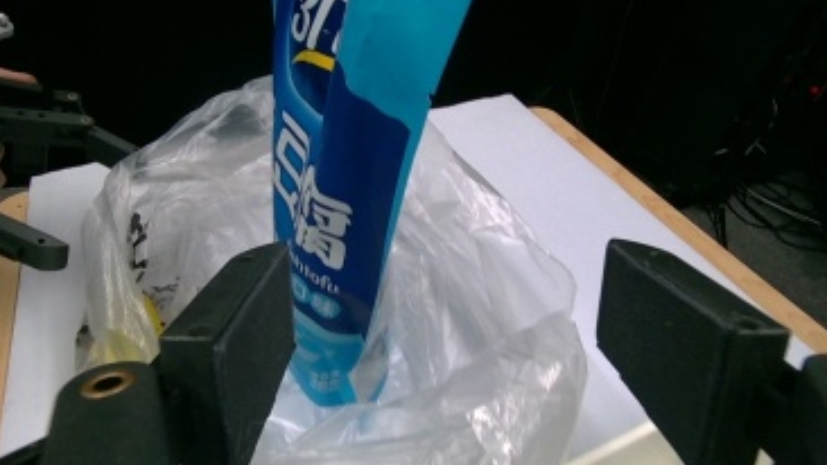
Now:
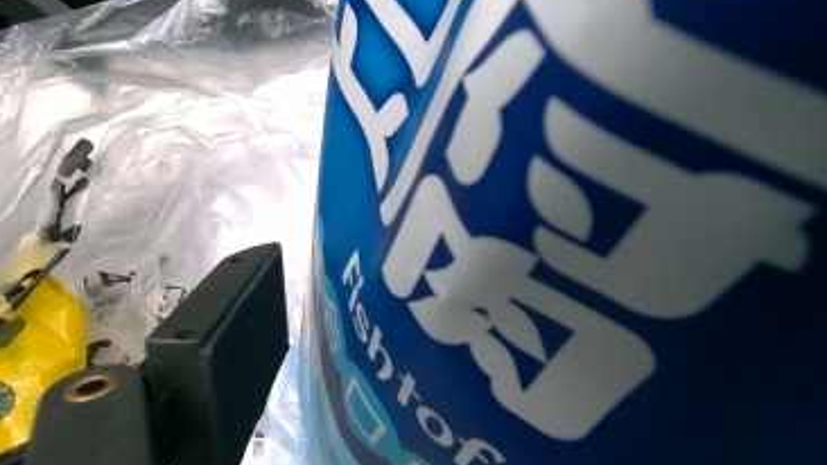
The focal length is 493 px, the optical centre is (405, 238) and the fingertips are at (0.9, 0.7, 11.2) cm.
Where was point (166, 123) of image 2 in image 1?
[175, 197]
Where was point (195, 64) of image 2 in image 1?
[199, 166]
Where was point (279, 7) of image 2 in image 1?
[243, 134]
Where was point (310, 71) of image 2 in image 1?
[259, 159]
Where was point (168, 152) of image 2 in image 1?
[177, 213]
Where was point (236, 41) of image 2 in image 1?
[221, 152]
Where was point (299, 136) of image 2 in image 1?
[252, 193]
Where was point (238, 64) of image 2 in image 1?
[221, 162]
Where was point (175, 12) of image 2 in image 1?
[190, 143]
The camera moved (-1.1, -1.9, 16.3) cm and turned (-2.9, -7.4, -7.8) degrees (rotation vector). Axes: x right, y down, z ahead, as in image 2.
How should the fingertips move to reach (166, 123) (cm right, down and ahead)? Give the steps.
Same point in image 1: (175, 197)
Lens distortion: small
Corrected for the turn = (175, 197) rotated by (2.9, 7.4, 7.8) degrees = (256, 149)
Parallax in x = 256 - 166 = 90 px
Pixels from centre = 256 - 405 = -149 px
Depth = (focal length * move right - pixels from centre * move ahead) / parallax = (493 * (-1.1) - (-149) * 16.3) / 90 = (-542.3 - (-2428.7)) / 90 = 1886.4 / 90 = 21.0 cm
Right of the camera ≈ -10.3 cm
Down from the camera ≈ -5.0 cm
From the fingertips = (right, down, depth) - fingertips = (-10.3, -5.0, 21.0) - (0.9, 0.7, 11.2) = (-11.2, -5.7, 9.8) cm
Between the fingers? no
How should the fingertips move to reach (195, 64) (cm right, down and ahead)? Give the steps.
Same point in image 1: (199, 166)
Lens distortion: small
Corrected for the turn = (199, 166) rotated by (2.9, 7.4, 7.8) degrees = (281, 122)
Parallax in x = 281 - 195 = 86 px
Pixels from centre = 281 - 405 = -124 px
Depth = (focal length * move right - pixels from centre * move ahead) / parallax = (493 * (-1.1) - (-124) * 16.3) / 86 = (-542.3 - (-2021.2)) / 86 = 1478.9 / 86 = 17.2 cm
Right of the camera = (x - centre x) * depth / focal length = (195 - 405) * 17.2 / 493 = -7.3 cm
Down from the camera = (y - centre y) * depth / focal length = (64 - 238) * 17.2 / 493 = -6.1 cm
From the fingertips = (right, down, depth) - fingertips = (-7.3, -6.1, 17.2) - (0.9, 0.7, 11.2) = (-8.2, -6.8, 6.0) cm
Between the fingers? no
